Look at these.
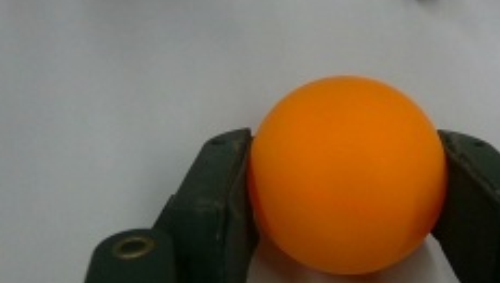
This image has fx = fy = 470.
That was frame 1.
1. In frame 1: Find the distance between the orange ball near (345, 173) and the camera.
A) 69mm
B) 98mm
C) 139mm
A) 69mm
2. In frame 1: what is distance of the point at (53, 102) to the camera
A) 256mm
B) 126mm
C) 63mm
B) 126mm
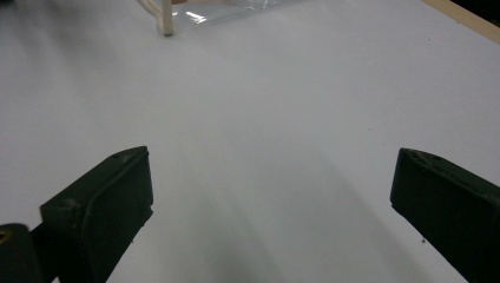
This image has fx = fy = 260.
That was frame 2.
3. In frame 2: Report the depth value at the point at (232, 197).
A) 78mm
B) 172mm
B) 172mm
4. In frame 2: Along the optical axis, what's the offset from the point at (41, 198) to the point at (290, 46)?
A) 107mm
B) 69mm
A) 107mm
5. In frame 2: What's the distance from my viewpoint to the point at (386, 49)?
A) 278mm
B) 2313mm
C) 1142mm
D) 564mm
A) 278mm
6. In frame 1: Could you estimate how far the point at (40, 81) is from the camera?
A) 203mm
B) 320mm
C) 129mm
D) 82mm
C) 129mm
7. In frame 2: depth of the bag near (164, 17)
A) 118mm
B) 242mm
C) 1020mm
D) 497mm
B) 242mm
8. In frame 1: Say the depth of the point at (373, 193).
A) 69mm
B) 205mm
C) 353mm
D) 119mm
A) 69mm
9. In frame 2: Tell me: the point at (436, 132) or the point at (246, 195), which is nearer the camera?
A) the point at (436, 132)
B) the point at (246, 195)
B) the point at (246, 195)
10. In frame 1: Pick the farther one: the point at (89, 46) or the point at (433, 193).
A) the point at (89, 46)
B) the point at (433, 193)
A) the point at (89, 46)
